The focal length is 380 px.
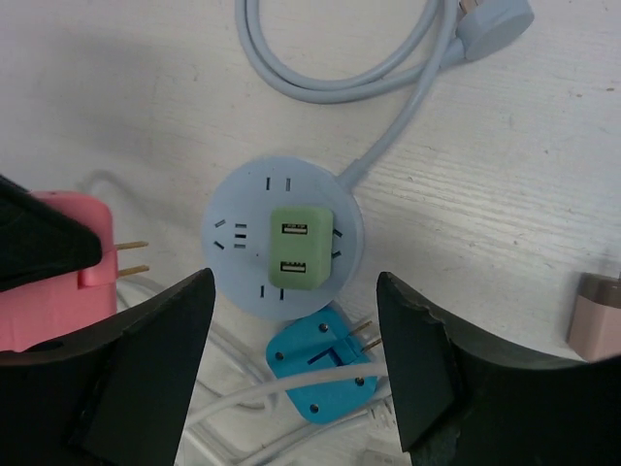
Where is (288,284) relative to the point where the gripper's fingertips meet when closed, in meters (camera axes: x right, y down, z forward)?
(-0.004, 0.006, 0.033)

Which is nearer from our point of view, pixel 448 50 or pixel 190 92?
pixel 448 50

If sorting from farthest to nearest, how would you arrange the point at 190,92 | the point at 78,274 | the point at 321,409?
1. the point at 190,92
2. the point at 321,409
3. the point at 78,274

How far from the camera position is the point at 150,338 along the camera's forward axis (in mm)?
91

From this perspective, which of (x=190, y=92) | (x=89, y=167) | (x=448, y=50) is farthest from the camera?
(x=89, y=167)

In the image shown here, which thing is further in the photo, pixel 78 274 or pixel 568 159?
pixel 568 159

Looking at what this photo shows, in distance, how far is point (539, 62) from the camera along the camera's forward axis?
21.8cm

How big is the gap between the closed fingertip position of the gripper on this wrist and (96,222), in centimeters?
8.5

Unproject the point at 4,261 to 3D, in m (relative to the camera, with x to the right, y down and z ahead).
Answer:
(-0.106, 0.008, 0.129)

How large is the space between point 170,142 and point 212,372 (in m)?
0.171

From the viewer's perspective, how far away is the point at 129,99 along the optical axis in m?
0.284

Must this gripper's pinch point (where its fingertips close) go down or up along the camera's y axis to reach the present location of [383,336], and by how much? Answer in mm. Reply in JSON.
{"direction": "down", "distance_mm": 19}

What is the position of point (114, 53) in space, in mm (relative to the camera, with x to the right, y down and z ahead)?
(-149, -140, 285)

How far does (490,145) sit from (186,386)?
20.8cm

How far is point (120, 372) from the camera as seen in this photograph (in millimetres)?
76

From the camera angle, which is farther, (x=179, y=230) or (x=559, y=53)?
(x=179, y=230)

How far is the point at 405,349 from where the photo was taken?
4.26 inches

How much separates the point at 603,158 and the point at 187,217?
26.5 cm

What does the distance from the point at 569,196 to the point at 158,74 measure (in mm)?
284

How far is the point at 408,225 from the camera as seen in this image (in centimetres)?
24.0

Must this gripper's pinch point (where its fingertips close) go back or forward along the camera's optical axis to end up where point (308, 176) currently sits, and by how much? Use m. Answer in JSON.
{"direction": "forward", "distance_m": 0.075}

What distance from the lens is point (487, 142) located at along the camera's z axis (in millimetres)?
226

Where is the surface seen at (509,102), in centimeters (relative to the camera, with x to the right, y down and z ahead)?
(11.7, -8.0, 22.2)

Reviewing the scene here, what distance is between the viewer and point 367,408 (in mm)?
238

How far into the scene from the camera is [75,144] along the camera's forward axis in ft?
0.978

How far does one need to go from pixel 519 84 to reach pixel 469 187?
0.066 metres

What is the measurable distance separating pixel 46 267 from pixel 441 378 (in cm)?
14.0
